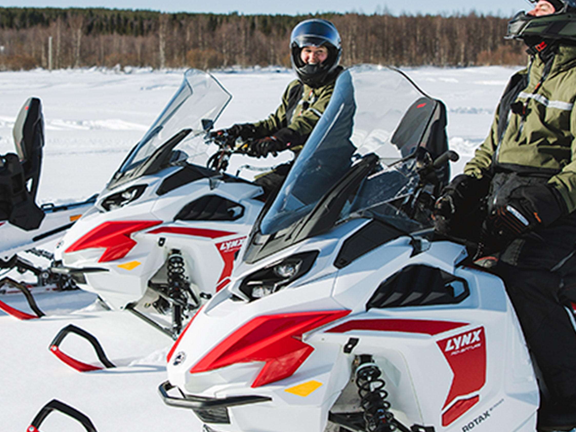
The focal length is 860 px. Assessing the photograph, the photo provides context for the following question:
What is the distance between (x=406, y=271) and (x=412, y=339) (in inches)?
7.9

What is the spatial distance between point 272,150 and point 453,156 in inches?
90.0

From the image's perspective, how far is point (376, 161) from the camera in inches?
105

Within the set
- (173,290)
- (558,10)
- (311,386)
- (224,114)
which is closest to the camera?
(311,386)

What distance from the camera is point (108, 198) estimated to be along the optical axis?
474 cm

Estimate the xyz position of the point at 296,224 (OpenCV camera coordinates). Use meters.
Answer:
(0.02, 0.02, 2.60)

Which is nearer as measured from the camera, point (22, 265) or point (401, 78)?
point (401, 78)

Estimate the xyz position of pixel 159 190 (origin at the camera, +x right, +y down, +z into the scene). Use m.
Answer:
(-0.70, -0.14, 4.67)

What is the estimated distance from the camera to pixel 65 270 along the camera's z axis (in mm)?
5065

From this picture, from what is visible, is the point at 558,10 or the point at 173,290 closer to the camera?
the point at 558,10

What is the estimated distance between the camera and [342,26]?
45255 mm

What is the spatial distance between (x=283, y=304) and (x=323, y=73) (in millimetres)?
3009

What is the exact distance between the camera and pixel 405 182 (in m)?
2.66

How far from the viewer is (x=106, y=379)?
388cm

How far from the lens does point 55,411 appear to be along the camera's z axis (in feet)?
11.1

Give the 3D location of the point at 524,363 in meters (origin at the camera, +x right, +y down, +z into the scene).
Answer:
(0.73, 0.45, 2.77)

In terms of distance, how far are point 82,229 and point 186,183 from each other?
2.03ft

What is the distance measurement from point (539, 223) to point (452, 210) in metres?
0.28

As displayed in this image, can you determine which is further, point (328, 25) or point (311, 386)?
point (328, 25)

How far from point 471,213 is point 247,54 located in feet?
132

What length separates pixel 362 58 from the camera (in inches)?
1705

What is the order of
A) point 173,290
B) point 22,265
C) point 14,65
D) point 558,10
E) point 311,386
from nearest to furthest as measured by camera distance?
point 311,386 < point 558,10 < point 173,290 < point 22,265 < point 14,65

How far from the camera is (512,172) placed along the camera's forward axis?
315 centimetres
